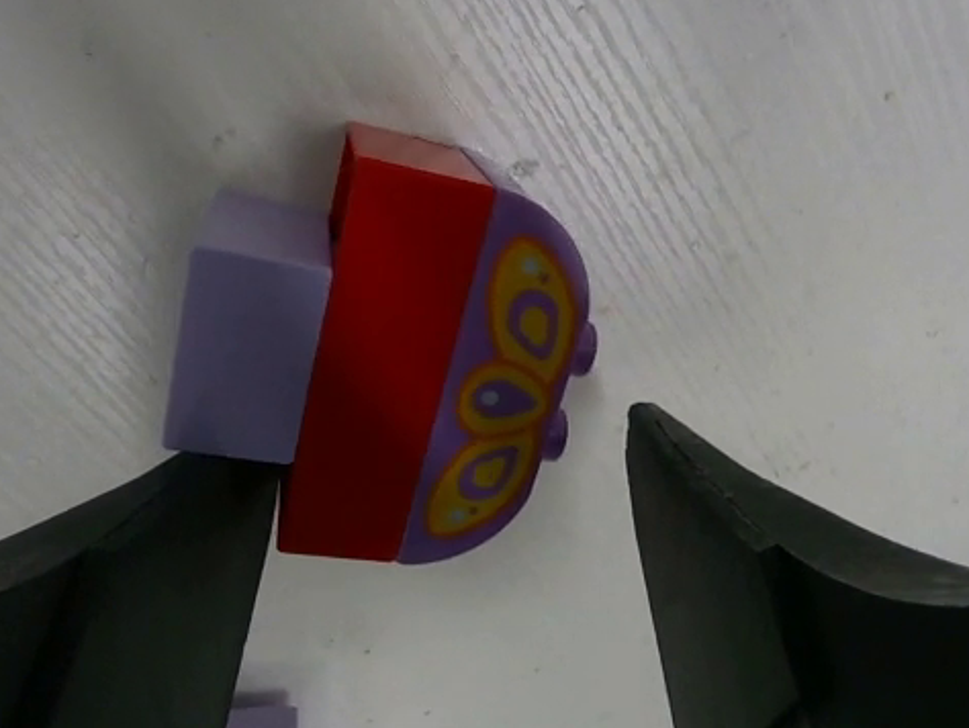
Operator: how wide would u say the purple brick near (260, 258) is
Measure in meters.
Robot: 0.017 meters
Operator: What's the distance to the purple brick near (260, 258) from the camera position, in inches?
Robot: 4.1 inches
